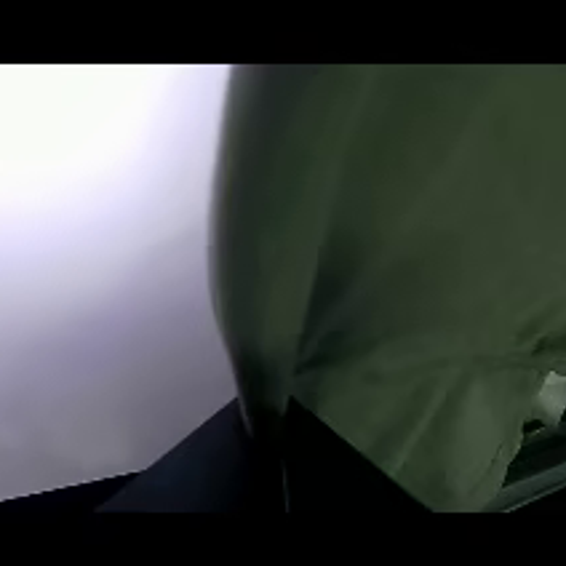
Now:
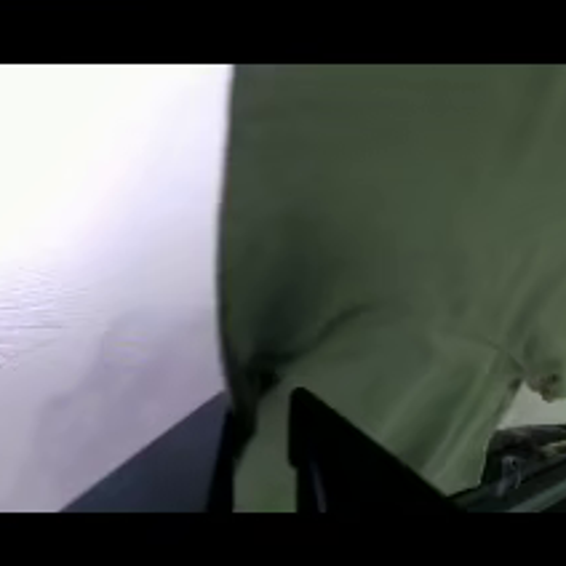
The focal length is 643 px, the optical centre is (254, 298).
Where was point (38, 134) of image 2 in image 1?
out of view
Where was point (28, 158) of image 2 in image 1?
out of view
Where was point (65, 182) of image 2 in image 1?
out of view
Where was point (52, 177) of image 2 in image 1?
out of view
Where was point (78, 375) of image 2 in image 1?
out of view
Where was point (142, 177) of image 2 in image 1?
out of view
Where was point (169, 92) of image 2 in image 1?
out of view
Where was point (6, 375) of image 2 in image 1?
out of view
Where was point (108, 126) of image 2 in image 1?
out of view
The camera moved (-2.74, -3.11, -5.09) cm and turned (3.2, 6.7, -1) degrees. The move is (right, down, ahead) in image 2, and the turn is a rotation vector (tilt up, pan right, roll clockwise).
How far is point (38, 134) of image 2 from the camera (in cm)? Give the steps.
Match in image 1: out of view, so can't triangulate
Depth ≈ 11.3 cm
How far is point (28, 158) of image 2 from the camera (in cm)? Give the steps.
Match in image 1: out of view, so can't triangulate
Depth ≈ 11.4 cm
